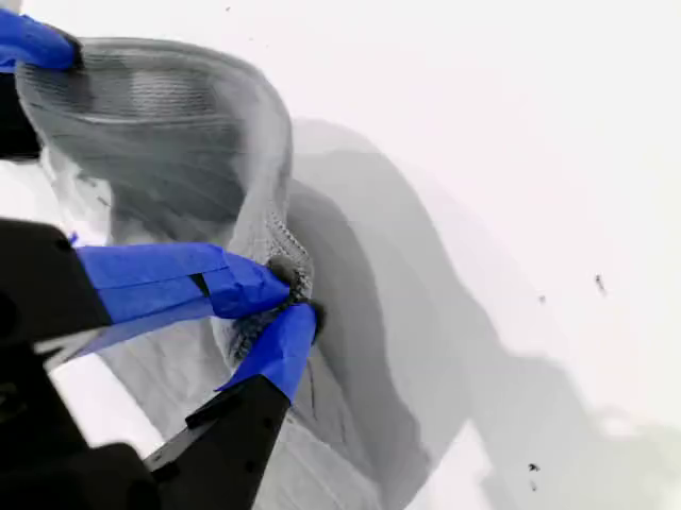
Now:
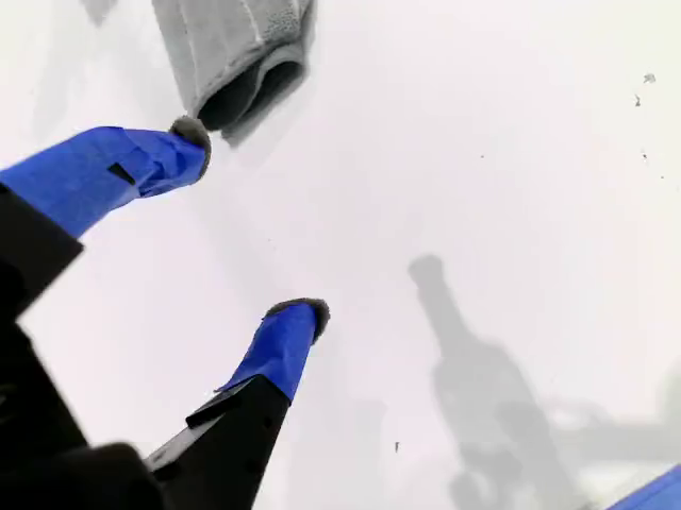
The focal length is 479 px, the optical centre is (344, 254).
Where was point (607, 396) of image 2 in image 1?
out of view
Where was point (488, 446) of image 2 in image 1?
out of view
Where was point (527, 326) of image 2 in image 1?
out of view
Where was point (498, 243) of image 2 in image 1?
out of view
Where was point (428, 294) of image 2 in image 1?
out of view
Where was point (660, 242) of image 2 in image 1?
out of view
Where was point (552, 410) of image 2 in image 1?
out of view
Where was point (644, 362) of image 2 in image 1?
out of view
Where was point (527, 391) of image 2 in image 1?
out of view
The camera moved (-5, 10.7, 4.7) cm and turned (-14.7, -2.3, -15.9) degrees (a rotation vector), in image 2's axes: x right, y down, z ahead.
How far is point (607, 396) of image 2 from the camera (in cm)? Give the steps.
Match in image 1: out of view, so can't triangulate
Depth by eye ≈ 19.3 cm
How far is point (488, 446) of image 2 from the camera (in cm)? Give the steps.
Match in image 1: out of view, so can't triangulate
Depth by eye ≈ 21.8 cm
